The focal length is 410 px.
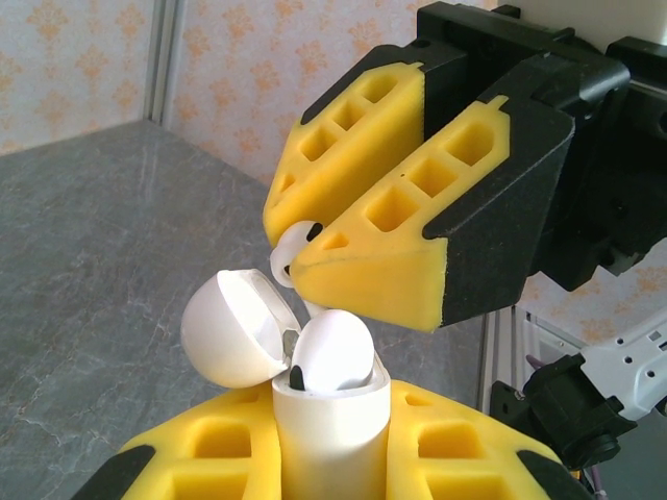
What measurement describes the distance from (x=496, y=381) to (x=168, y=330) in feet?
1.40

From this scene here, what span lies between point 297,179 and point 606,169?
0.08m

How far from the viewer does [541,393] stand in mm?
401

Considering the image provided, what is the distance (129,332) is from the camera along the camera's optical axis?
0.42 m

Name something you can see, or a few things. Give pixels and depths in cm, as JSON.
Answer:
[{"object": "case", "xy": [331, 439], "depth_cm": 6.4}]

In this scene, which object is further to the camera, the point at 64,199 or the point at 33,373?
the point at 64,199

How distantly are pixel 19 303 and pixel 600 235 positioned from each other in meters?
0.48

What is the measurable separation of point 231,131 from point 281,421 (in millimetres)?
774

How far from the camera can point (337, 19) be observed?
2.035 ft

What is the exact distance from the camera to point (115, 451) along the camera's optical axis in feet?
1.08

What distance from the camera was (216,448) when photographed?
2.75 inches

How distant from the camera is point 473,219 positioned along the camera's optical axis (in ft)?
0.28

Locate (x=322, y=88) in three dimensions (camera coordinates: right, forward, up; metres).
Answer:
(-0.010, 0.676, 0.270)

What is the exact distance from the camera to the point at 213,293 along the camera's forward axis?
7.0 centimetres

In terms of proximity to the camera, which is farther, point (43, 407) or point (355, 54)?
point (355, 54)

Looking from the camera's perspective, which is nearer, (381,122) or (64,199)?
(381,122)

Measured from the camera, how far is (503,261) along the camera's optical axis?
0.331 ft

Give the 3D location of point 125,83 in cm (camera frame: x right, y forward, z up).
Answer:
(-35.8, 71.7, 29.5)
